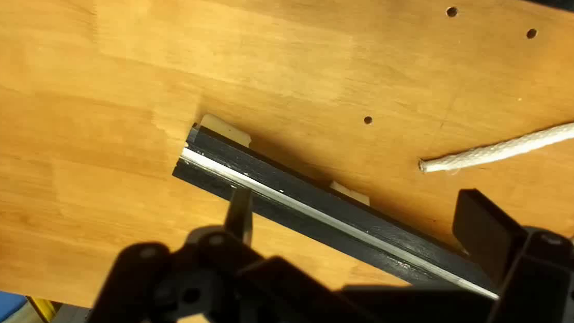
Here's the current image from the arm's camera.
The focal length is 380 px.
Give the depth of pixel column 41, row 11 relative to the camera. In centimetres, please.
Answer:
Roughly 39.2cm from the viewpoint.
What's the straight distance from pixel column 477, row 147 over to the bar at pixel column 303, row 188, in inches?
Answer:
Somewhere around 8.1in.
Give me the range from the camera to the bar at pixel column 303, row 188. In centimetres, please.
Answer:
Approximately 41.2cm.
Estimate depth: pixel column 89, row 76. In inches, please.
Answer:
16.7in from the camera.
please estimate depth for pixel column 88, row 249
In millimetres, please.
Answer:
569mm from the camera.
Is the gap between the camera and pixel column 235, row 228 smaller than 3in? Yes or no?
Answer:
No.
